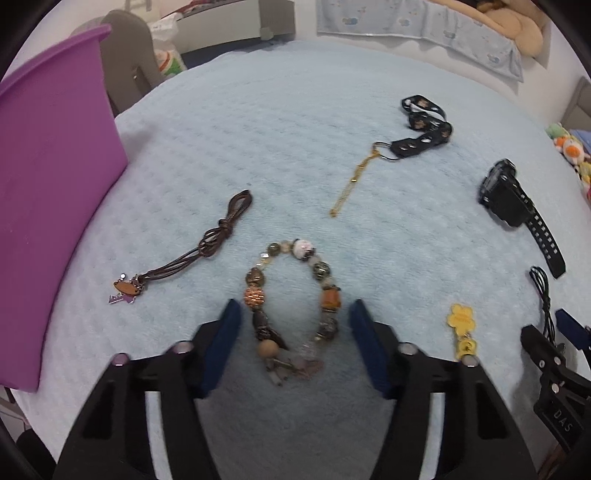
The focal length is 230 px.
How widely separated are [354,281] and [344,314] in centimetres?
2.0

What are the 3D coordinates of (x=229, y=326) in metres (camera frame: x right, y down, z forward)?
(-0.030, 0.036, 0.095)

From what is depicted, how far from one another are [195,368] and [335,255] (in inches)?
3.76

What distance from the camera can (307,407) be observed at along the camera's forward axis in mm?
86

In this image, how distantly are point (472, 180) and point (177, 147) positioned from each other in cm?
32.2

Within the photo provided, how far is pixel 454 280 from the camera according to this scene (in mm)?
118

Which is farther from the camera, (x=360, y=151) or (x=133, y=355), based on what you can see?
(x=360, y=151)

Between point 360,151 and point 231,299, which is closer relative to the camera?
point 231,299

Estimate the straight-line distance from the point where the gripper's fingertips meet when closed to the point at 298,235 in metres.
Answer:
0.044

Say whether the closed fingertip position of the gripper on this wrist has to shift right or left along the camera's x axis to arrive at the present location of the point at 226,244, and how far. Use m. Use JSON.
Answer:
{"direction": "left", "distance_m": 0.043}

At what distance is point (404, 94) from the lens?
301 millimetres

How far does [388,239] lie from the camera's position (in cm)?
13.6

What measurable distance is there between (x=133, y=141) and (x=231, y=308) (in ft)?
1.015

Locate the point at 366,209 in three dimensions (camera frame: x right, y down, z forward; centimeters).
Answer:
(4.9, -2.6, 15.1)

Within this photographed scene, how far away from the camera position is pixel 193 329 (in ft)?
0.355

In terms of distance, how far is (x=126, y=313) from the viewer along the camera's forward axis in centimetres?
11.1

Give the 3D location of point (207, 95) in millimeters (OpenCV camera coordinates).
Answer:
(-152, -264, 307)

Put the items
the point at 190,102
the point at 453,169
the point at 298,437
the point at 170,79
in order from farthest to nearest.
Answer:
the point at 170,79 → the point at 190,102 → the point at 453,169 → the point at 298,437

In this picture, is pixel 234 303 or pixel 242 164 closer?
pixel 234 303

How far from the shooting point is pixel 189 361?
68mm

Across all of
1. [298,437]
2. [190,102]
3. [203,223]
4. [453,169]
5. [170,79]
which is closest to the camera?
[298,437]

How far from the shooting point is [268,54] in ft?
1.754

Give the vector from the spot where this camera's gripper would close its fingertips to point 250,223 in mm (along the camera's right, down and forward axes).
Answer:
(-29, -50, 16)

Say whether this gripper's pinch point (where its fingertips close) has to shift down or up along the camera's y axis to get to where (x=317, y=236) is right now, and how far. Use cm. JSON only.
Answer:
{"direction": "up", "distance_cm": 4.2}

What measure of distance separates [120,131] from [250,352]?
0.433 m

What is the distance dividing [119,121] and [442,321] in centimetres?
59.3

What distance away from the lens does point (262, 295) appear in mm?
115
